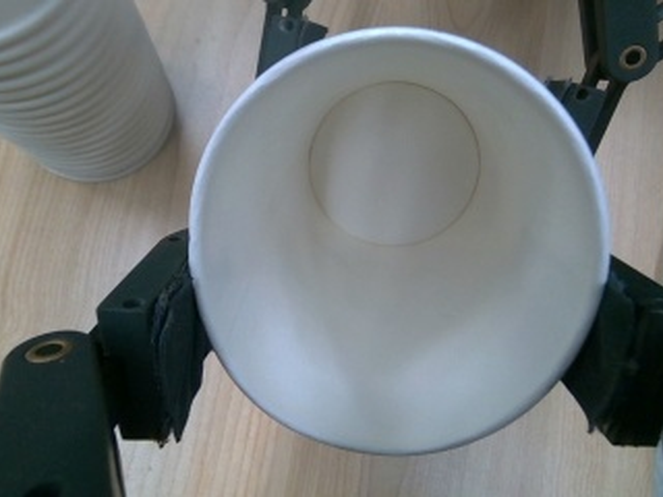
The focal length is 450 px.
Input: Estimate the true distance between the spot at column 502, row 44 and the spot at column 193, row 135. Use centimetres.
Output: 17.0 centimetres
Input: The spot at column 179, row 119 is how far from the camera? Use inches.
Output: 8.5 inches
